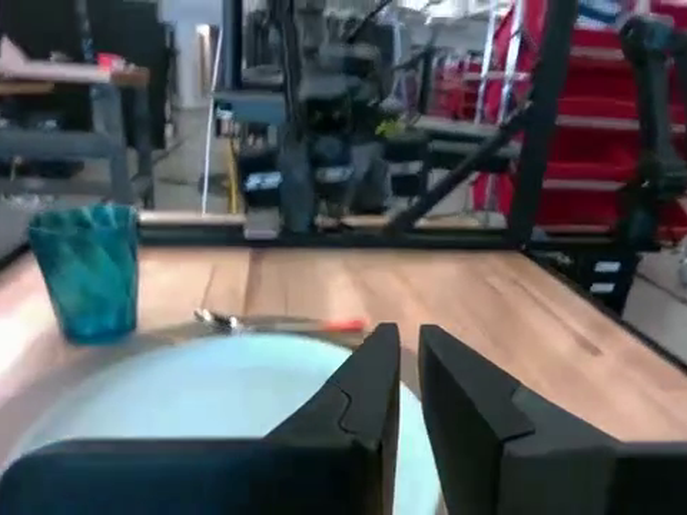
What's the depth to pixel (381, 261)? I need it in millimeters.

Close to 727 millimeters.

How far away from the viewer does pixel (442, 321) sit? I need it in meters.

I'd say 0.543 meters.

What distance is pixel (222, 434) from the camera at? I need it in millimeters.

Maybe 341 millimeters.

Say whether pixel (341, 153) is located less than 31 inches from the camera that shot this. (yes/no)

yes

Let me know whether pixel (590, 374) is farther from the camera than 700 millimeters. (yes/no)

no

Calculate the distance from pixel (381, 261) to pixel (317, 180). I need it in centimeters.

About 27.1 centimeters, straight-line.

